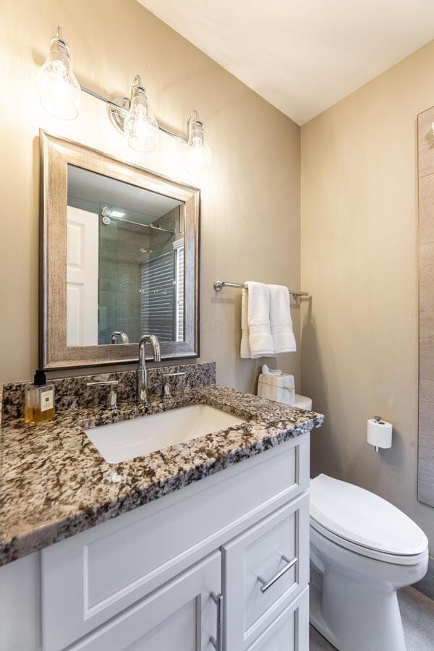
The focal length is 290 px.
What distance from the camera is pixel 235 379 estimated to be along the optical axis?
145 centimetres

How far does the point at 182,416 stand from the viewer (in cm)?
105

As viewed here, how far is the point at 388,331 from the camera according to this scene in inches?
57.1

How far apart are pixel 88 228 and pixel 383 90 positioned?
5.23 ft

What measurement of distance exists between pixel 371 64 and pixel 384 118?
0.26m

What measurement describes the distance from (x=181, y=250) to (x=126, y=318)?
1.23 ft

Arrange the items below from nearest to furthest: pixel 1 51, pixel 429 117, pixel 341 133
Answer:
pixel 1 51 < pixel 429 117 < pixel 341 133

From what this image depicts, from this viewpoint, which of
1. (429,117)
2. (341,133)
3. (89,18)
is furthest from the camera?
(341,133)

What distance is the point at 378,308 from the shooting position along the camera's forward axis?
1.49 m

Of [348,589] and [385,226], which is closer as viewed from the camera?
[348,589]

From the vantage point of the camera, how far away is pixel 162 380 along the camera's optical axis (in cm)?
113

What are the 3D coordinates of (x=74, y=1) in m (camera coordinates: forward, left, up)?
(0.98, 0.48, 1.09)

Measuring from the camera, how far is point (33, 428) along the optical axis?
76 cm

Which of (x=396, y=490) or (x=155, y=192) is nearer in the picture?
(x=155, y=192)

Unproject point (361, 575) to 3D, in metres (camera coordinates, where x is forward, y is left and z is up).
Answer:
(1.00, -0.50, -0.86)

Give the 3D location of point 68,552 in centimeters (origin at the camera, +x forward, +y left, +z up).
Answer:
(45, 23, -35)

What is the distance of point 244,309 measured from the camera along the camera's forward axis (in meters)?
1.41

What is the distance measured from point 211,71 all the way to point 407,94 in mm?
930

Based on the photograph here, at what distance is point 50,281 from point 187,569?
845 millimetres

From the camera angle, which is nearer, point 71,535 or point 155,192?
point 71,535

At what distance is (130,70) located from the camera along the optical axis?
110 cm

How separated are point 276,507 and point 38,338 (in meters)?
0.84

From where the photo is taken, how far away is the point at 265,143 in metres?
1.61
